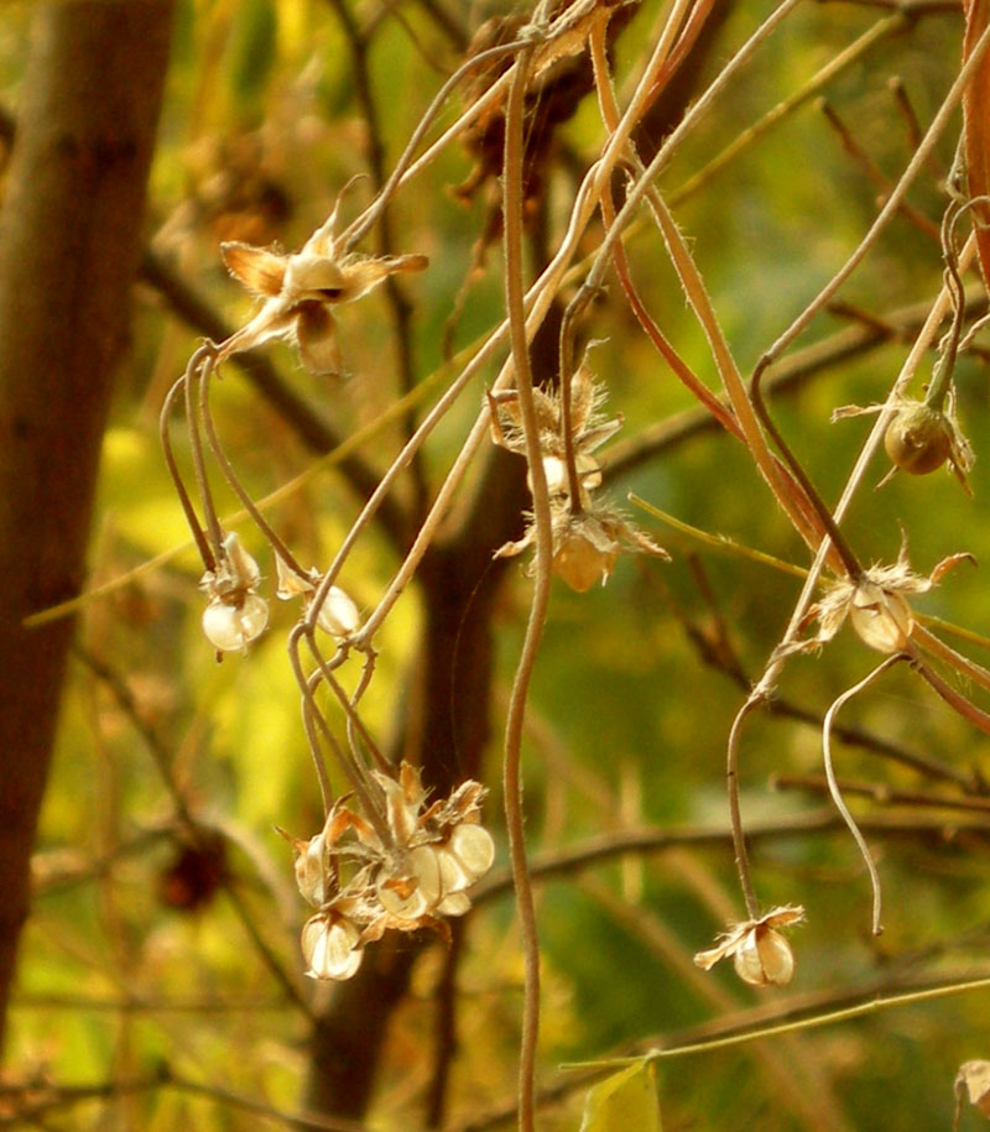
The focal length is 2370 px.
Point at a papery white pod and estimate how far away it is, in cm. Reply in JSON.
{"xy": [880, 617], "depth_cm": 22.3}
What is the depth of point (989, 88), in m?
0.242
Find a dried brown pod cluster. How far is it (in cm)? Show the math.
Pixel: (571, 515)
Endpoints: (543, 391), (603, 584)
Size in pixels = sqrt((603 - 543)^2 + (584 - 391)^2) = 202 px
True size: about 2.0 cm
Distance from the camera = focal length * true size / size in pixels = 2370 * 2.0 / 202 = 23.5 cm
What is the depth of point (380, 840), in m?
0.224
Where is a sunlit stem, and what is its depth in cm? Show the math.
Pixel: (834, 782)
Endpoints: (849, 688), (874, 933)
Size in pixels = sqrt((874 - 849)^2 + (933 - 688)^2) = 246 px
True size: about 2.4 cm
Distance from the camera = focal length * true size / size in pixels = 2370 * 2.4 / 246 = 23.1 cm
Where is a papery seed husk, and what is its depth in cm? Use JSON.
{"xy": [411, 886], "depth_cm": 22.1}
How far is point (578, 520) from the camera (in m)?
0.231
